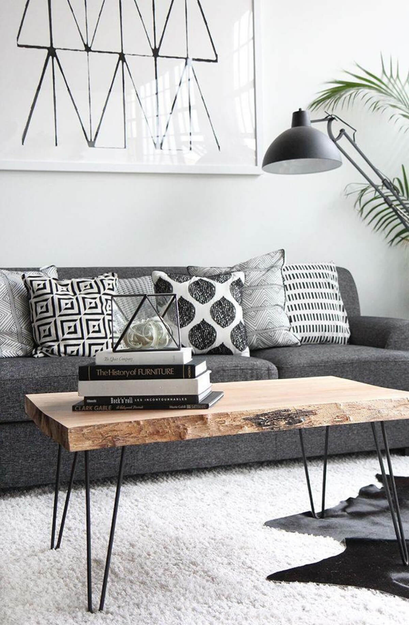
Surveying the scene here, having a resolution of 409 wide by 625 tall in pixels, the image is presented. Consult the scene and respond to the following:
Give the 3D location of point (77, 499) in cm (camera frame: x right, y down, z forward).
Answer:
(-42, 62, 224)

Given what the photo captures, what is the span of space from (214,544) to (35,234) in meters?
1.98

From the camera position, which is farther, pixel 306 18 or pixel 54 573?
pixel 306 18

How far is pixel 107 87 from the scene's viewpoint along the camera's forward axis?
3.31 metres

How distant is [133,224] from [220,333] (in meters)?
0.95

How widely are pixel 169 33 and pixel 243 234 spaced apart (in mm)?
1086

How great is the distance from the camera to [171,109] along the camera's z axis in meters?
3.42

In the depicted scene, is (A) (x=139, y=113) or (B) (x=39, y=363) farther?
(A) (x=139, y=113)

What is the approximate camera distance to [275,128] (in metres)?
3.60

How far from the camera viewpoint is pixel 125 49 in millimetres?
3336

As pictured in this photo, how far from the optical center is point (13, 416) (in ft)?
7.30

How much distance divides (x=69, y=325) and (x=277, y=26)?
2.07 meters

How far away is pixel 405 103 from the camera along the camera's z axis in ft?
11.8

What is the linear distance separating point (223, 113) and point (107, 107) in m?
0.61

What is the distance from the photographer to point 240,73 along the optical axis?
3525 millimetres

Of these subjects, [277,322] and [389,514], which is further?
[277,322]

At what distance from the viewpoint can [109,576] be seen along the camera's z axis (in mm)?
1630

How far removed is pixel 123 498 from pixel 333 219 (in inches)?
83.8

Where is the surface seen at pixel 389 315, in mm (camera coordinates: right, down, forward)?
(1063, 18, 3852)

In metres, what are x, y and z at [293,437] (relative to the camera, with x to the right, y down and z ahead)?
(0.34, 0.48, 2.55)

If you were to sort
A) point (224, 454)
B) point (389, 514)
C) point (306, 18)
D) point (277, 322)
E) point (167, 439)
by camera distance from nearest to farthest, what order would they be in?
point (167, 439) < point (389, 514) < point (224, 454) < point (277, 322) < point (306, 18)

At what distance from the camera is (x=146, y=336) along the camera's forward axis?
1583 millimetres

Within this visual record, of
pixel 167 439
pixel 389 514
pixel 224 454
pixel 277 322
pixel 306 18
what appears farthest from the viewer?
pixel 306 18
